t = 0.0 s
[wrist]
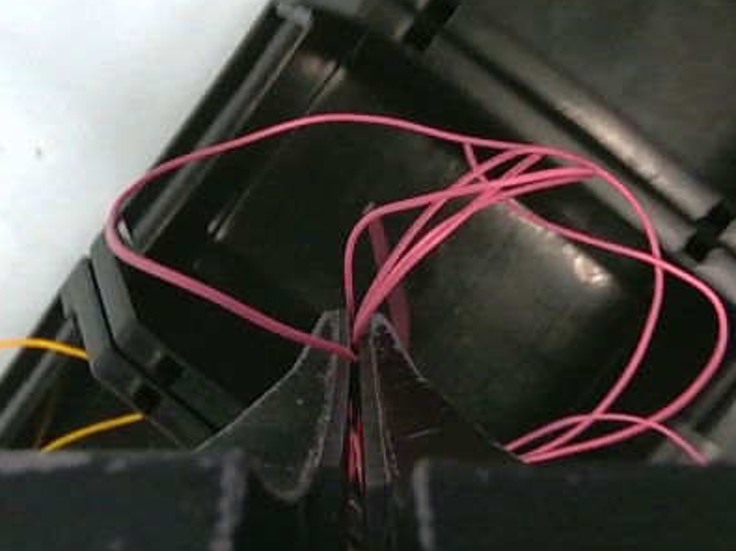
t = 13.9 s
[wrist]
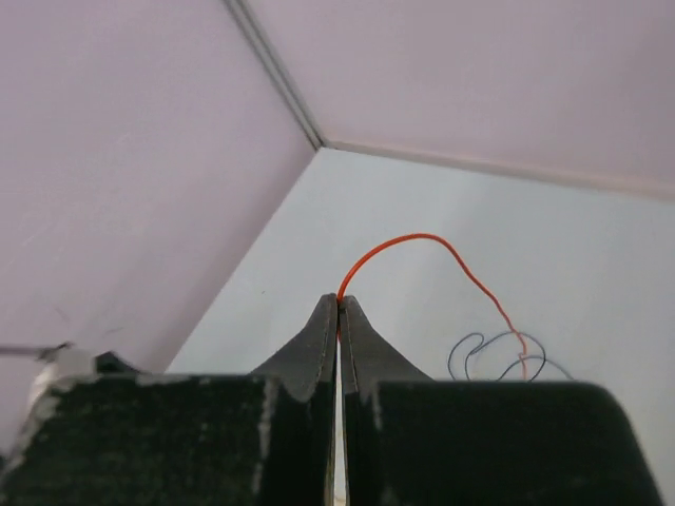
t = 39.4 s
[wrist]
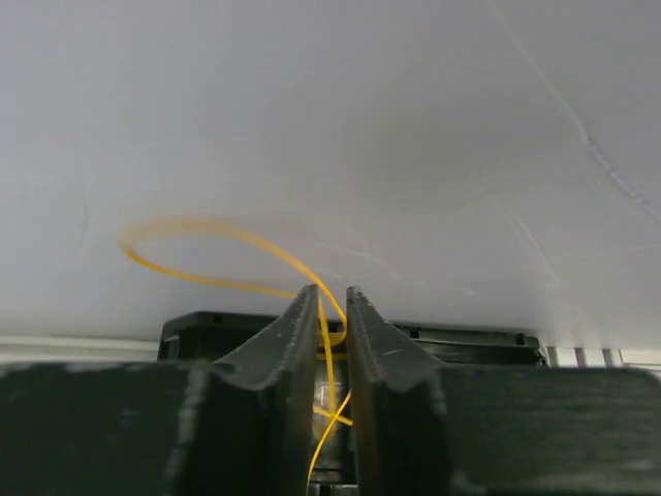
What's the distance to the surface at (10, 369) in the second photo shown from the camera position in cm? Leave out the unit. 65.6
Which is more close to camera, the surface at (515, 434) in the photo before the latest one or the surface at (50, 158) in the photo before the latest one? surface at (515, 434) in the photo before the latest one
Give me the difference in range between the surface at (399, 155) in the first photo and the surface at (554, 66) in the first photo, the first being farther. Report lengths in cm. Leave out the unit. 7.6
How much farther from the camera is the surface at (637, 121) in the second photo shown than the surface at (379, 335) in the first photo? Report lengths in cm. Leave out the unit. 42.0
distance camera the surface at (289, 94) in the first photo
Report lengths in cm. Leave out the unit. 24.2
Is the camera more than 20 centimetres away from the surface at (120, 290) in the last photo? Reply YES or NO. YES
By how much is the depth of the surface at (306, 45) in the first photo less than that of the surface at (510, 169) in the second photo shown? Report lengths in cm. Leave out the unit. 51.4
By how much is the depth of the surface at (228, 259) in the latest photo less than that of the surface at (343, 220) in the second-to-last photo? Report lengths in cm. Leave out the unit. 63.5
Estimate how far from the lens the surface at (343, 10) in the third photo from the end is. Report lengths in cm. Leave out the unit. 19.4
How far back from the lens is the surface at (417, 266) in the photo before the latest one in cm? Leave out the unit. 71.6
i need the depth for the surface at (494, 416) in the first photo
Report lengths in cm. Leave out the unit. 26.6
